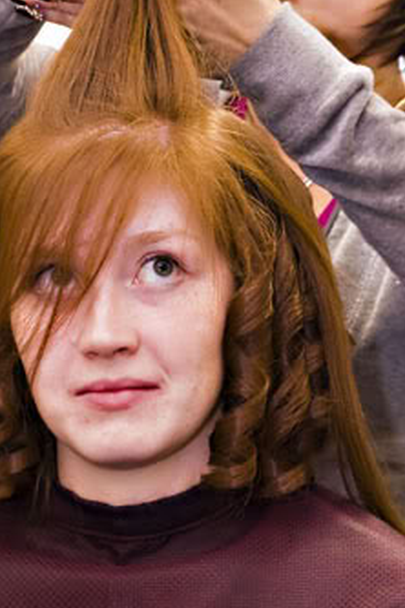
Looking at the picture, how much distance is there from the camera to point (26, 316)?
1102 mm

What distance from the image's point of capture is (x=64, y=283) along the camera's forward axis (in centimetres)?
108

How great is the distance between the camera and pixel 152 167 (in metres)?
1.07

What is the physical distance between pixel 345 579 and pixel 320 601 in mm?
24

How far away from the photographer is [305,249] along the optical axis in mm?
1139

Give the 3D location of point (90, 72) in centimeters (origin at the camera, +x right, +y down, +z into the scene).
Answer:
(-8, -16, 107)

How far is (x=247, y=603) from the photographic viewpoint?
1.12m

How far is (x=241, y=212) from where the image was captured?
3.64 ft

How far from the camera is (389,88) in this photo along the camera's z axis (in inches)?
51.9

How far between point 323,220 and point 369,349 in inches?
4.5

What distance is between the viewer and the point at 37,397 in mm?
1103

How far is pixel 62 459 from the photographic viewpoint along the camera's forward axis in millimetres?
1176

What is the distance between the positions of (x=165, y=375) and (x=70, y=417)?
0.24 ft

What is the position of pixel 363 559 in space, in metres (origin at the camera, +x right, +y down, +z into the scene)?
(0.11, 0.18, 1.11)

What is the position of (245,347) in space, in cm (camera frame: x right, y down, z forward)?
(3, 3, 111)

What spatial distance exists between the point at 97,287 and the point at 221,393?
0.13m

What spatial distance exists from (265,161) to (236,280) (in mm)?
91

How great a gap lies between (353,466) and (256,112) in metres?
0.28
